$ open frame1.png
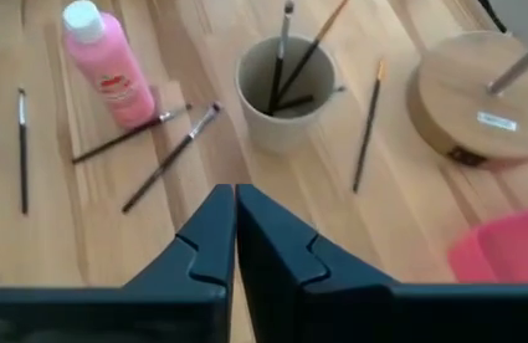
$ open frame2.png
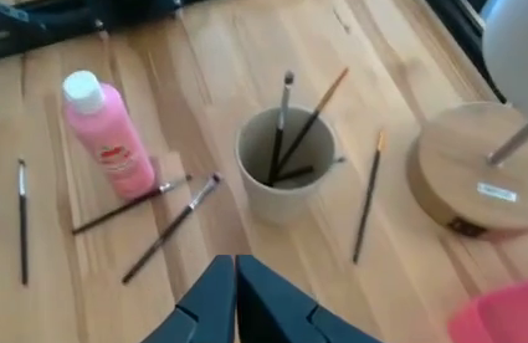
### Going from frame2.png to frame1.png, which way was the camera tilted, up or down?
down

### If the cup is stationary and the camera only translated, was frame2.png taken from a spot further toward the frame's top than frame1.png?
yes

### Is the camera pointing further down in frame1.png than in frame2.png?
yes

